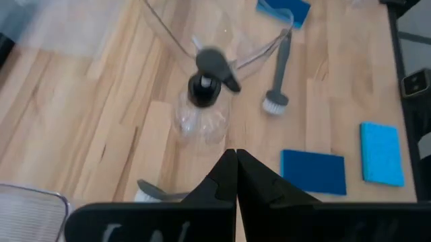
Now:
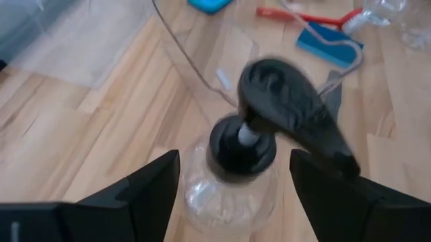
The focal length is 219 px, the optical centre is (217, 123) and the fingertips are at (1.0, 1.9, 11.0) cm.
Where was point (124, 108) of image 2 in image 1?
[123, 73]
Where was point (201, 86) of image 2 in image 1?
[179, 51]
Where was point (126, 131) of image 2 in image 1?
[128, 90]
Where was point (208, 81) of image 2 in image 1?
[184, 46]
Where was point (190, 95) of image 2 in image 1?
[173, 58]
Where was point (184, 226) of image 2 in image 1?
[179, 151]
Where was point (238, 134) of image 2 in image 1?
[201, 81]
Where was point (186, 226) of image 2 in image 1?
[180, 150]
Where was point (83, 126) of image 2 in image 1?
[93, 89]
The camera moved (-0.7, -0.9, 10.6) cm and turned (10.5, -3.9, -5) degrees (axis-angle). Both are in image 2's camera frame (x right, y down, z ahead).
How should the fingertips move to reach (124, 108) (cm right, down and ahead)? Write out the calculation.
Same point in image 1: (123, 73)
Lens distortion: small
With the camera's turn undone = (123, 73) rotated by (-10.5, 3.9, 5) degrees = (145, 108)
Disparity in x = 145 - 124 = 21 px
Pixels from centre = 145 - 217 = -72 px
Depth = (focal length * move right - pixels from centre * move ahead) / disparity = (219 * (-0.7) - (-72) * 10.6) / 21 = (-153.3 - (-763.2)) / 21 = 609.9 / 21 = 29.0 cm
Right of the camera = (x - centre x) * depth / focal length = (124 - 217) * 29.0 / 219 = -12.3 cm
Down from the camera = (y - centre y) * depth / focal length = (108 - 123) * 29.0 / 219 = -2.0 cm
Offset = (right, down, depth) - fingertips = (-12.3, -2.0, 29.0) - (1.0, 1.9, 11.0) = (-13.3, -3.9, 18.0) cm
Would the fingertips close on that exact spot? no
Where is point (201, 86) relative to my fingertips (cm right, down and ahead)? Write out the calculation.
Same point in image 1: (179, 51)
Lens distortion: small
With the camera's turn undone = (179, 51) rotated by (-10.5, 3.9, 5) degrees = (200, 92)
Disparity in y = 92 - 86 = 6 px, too small to triangulate
Depth by eye: about 32.5 cm
Right of the camera = (x - centre x) * depth / focal length = (201 - 217) * 32.5 / 219 = -2.4 cm
Down from the camera = (y - centre y) * depth / focal length = (86 - 123) * 32.5 / 219 = -5.5 cm
Offset = (right, down, depth) - fingertips = (-2.4, -5.5, 32.5) - (1.0, 1.9, 11.0) = (-3.4, -7.4, 21.5) cm
Would the fingertips close on that exact spot? no
